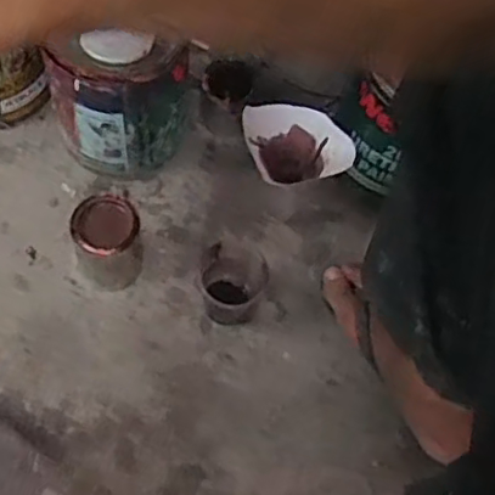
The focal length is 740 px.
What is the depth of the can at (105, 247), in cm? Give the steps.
Edge pixels: (105, 192), (105, 289)
Physical span: about 11.0 cm
Span in the image = 289 - 192 = 97 px
Depth = focal length * physical span / span in the image = 740 * 11.0 / 97 = 83.9 cm
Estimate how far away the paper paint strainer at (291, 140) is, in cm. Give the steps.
Edge pixels: (246, 144), (354, 144)
Physical span: about 12.5 cm
Span in the image = 354 - 246 = 108 px
Depth = focal length * physical span / span in the image = 740 * 12.5 / 108 = 85.6 cm
